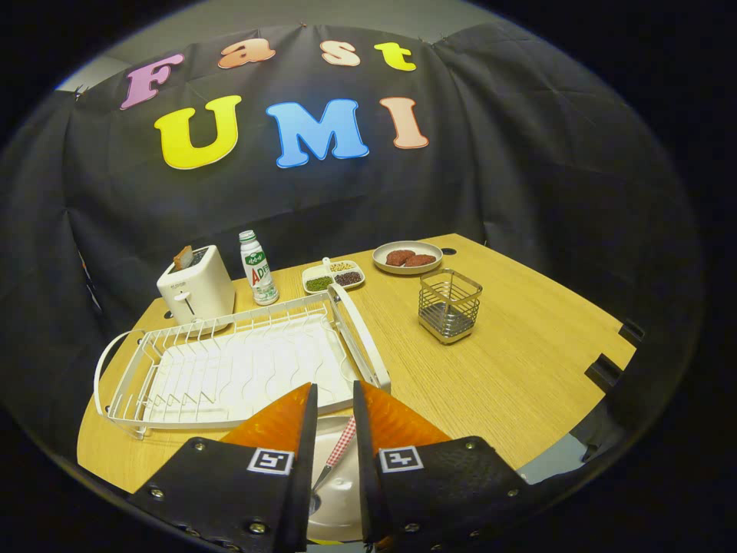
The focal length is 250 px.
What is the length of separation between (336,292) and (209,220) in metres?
0.624

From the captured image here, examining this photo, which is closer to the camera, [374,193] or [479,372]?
[479,372]

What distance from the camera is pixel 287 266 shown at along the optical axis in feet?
2.850

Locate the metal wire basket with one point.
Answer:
(449,306)

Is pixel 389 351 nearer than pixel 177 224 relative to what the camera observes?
Yes

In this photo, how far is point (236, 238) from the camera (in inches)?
29.70

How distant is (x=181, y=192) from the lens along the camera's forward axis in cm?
61.1

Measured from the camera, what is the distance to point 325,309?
1.609 ft

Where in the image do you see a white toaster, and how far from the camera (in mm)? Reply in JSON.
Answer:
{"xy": [197, 288], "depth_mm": 409}

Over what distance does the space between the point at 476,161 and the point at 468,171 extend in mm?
74

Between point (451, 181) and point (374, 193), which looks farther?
point (451, 181)

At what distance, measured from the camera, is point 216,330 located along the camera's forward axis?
0.444m

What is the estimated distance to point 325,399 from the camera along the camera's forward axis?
0.974 feet

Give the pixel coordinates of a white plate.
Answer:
(335,499)

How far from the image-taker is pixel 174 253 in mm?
665

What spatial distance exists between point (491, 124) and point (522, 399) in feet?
3.796

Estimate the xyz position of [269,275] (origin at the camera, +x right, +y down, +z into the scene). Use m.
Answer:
(-0.228, -0.004, 0.553)

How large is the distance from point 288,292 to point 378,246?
1.590 ft

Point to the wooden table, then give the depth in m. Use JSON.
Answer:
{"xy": [516, 369], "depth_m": 0.312}

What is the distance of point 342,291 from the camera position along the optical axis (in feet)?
1.075

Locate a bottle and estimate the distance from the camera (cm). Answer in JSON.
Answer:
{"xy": [258, 269], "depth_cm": 52.3}

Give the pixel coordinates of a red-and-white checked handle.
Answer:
[339, 449]

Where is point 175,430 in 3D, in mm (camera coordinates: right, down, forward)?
(-279, 264, 217)
